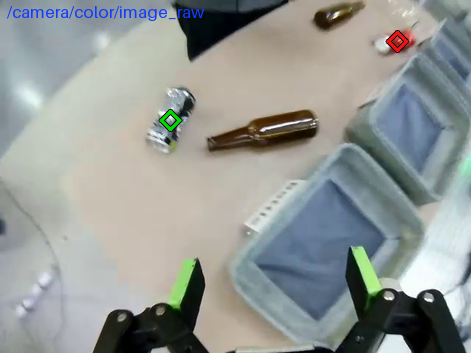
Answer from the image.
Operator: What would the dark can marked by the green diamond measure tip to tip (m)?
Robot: 0.116
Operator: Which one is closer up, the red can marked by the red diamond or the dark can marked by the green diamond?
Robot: dark can
